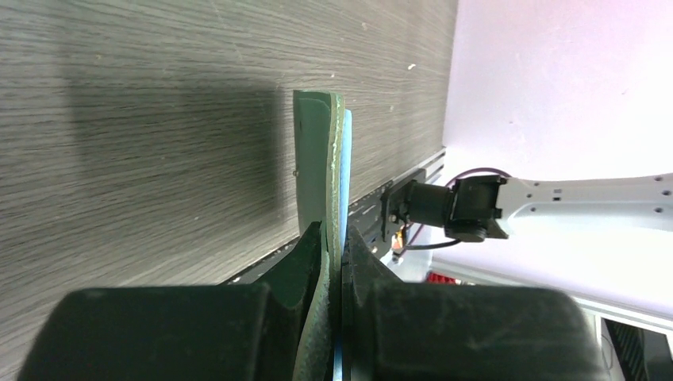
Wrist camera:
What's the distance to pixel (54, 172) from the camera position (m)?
0.124m
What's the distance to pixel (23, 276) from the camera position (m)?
0.120m
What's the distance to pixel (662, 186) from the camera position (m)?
0.331m
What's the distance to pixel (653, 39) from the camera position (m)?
0.575m
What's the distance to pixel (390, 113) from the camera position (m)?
0.433m
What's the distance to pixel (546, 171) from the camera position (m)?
0.699m
